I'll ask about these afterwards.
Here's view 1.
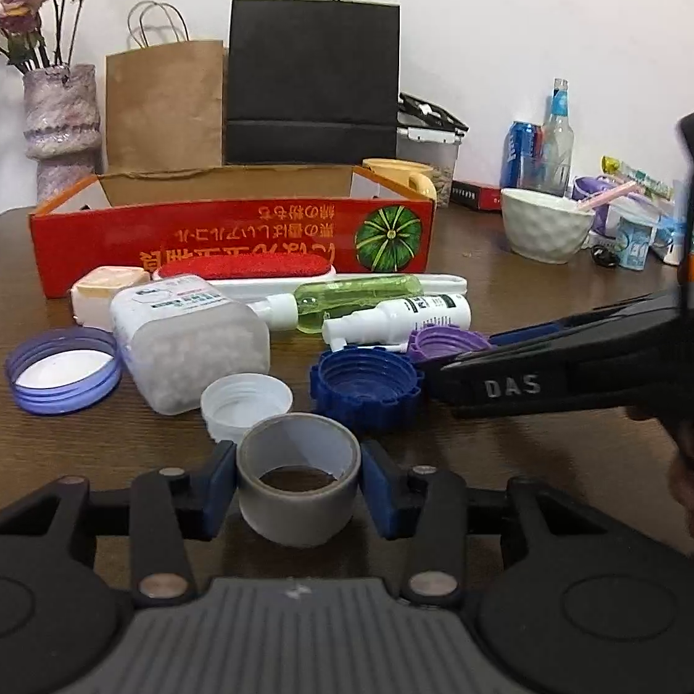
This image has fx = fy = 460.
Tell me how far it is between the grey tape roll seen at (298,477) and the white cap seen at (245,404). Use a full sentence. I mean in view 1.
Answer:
The grey tape roll seen at (298,477) and the white cap seen at (245,404) are 4.7 cm apart.
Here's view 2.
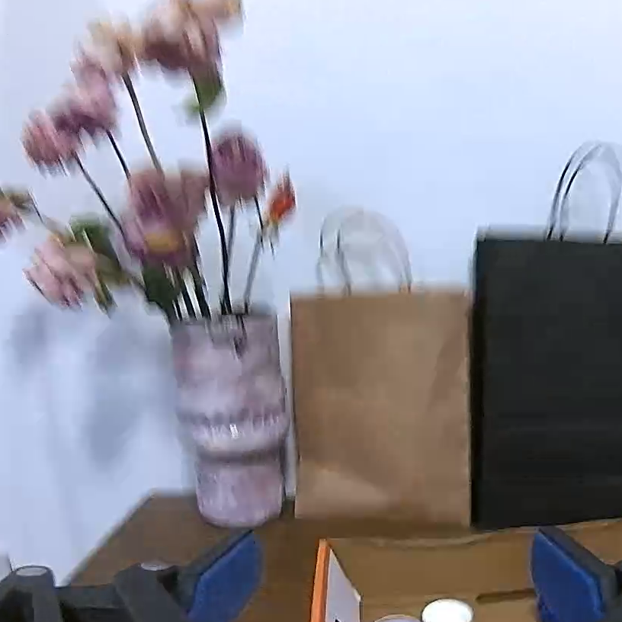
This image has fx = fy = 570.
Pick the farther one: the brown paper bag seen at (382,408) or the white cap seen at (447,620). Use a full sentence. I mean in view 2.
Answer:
Of the brown paper bag seen at (382,408) and the white cap seen at (447,620), the one sitting further away is the brown paper bag.
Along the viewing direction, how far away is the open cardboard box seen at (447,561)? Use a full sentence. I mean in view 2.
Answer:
Measured from the camera, the open cardboard box seen at (447,561) is 47.9 cm away.
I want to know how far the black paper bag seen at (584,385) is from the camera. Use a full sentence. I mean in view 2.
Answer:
The black paper bag seen at (584,385) appears at a camera distance of 58.0 cm.
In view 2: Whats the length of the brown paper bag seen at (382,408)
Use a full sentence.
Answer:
The length of the brown paper bag seen at (382,408) is about 34.8 cm.
